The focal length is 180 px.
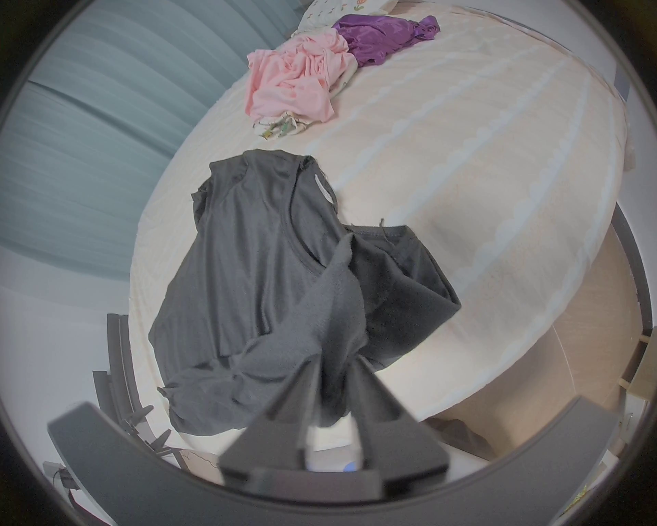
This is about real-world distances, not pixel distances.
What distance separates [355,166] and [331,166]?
0.031m

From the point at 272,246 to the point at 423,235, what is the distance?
0.505 ft

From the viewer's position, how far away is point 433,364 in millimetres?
113

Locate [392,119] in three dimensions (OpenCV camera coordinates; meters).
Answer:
(0.078, -0.174, 0.172)

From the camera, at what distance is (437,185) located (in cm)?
13.8

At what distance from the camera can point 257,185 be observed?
0.763 feet

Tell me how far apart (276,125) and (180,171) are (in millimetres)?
637

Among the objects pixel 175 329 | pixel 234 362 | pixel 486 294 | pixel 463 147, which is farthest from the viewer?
pixel 175 329

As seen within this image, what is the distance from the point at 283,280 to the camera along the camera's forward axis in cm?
18.1

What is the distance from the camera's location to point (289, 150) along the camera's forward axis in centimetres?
23.3

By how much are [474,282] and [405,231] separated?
69 mm

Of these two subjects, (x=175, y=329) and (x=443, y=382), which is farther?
(x=175, y=329)

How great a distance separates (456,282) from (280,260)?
166 mm

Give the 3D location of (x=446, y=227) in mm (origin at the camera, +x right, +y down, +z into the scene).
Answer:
(98, -29, 129)

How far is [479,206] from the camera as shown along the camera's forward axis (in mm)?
119

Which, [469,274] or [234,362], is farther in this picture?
[234,362]

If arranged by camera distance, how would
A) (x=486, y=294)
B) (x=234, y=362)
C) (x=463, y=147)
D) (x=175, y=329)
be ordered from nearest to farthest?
(x=486, y=294) < (x=463, y=147) < (x=234, y=362) < (x=175, y=329)

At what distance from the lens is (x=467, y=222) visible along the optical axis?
12.1 cm

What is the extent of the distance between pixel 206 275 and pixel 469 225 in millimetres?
335

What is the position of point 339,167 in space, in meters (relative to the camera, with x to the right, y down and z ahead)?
(0.014, -0.109, 0.188)

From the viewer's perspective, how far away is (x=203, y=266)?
25.5 cm

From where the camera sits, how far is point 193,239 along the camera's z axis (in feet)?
1.032
